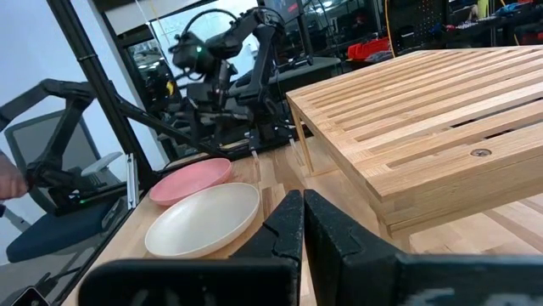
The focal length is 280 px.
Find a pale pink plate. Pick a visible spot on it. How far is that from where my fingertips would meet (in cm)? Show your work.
Where the fingertips would meet: at (302, 201), depth ≈ 10.9 cm
Pale pink plate: at (206, 173), depth ≈ 72.1 cm
Forward = object depth − fingertip depth = 72.1 − 10.9 = 61.2 cm
Right of the fingertips ≈ -19.1 cm
Down from the fingertips ≈ 3.3 cm
Total distance = √(forward² + right² + down²) = √(61.2² + (-19.1)² + 3.3²) = 64.2 cm
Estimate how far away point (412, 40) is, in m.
2.388
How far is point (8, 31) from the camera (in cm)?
221.1
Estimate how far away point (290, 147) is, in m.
0.732
